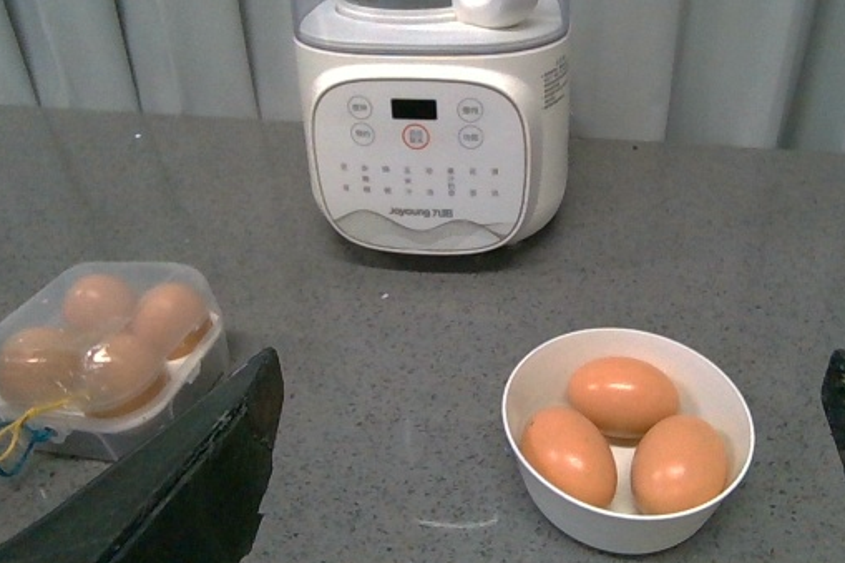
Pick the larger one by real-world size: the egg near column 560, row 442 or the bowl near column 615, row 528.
The bowl.

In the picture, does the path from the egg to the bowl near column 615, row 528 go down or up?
Down.

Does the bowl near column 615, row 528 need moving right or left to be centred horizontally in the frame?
Left.

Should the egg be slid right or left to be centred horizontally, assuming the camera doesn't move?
Left.

